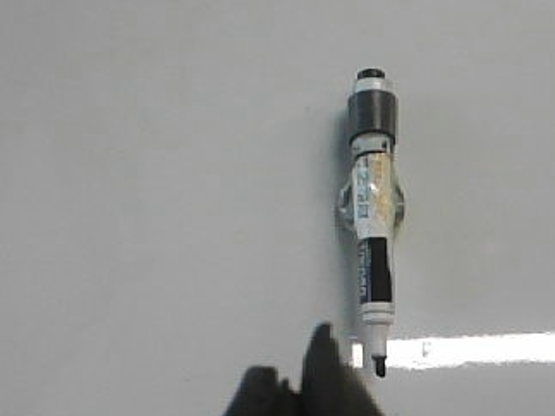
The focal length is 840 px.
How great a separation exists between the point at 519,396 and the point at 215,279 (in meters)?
0.142

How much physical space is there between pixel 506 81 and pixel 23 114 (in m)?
0.222

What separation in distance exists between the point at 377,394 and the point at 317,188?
96mm

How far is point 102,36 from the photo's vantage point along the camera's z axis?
399mm

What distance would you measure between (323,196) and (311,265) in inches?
1.26

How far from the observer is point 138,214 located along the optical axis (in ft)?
1.253

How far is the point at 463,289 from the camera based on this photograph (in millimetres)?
371

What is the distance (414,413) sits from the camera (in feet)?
1.186

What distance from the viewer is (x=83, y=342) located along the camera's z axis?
0.371 metres

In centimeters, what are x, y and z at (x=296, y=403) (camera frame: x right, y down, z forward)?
(0.3, 2.8, 12.0)

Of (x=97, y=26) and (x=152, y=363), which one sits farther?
(x=97, y=26)

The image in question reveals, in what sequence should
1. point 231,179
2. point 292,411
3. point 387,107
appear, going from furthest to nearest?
point 231,179 > point 387,107 > point 292,411

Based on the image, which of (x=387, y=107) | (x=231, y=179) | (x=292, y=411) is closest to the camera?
(x=292, y=411)

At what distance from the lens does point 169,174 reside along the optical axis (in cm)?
38.5

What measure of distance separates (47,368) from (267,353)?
9.6 centimetres

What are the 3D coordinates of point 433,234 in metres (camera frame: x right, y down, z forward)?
(0.070, 0.012, 0.376)

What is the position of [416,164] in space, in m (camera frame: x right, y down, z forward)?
(0.063, -0.020, 0.382)

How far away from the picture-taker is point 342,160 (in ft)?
1.263

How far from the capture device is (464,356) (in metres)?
0.365

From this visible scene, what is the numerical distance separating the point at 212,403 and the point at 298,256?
0.074 metres

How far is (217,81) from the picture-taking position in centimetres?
39.4

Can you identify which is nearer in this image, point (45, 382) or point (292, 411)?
point (292, 411)

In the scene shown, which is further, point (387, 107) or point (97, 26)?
point (97, 26)
